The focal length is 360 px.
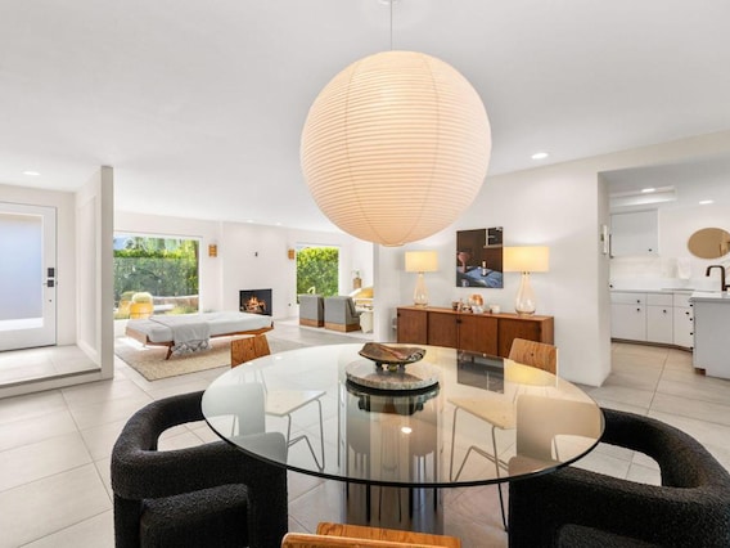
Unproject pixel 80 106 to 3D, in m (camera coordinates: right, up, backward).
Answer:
(-2.07, 1.22, -2.53)

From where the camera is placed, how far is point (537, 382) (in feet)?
6.51

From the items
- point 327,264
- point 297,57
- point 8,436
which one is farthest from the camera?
point 327,264

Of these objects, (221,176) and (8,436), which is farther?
(221,176)

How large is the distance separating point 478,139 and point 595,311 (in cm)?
347

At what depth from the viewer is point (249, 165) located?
4086 millimetres

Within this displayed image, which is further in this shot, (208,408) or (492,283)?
(492,283)

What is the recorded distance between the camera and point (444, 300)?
198 inches

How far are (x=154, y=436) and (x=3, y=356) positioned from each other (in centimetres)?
509

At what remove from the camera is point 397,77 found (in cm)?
118

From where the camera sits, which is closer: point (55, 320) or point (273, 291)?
point (55, 320)

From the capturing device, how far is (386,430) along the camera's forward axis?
4.53 feet

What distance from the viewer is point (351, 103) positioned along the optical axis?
46.8 inches

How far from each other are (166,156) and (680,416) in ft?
17.8

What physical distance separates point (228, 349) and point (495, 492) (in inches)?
185

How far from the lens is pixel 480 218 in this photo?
471cm

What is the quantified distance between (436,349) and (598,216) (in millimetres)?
2530

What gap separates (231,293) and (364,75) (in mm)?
7887

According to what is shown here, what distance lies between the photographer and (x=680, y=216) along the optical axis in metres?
6.55

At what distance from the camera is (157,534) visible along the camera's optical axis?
1.16m

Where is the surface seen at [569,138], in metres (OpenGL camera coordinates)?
(1.87, 1.24, -3.38)

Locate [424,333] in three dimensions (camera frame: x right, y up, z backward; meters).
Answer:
(0.77, -0.77, -4.71)

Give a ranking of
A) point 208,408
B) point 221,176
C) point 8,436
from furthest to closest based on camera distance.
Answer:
1. point 221,176
2. point 8,436
3. point 208,408
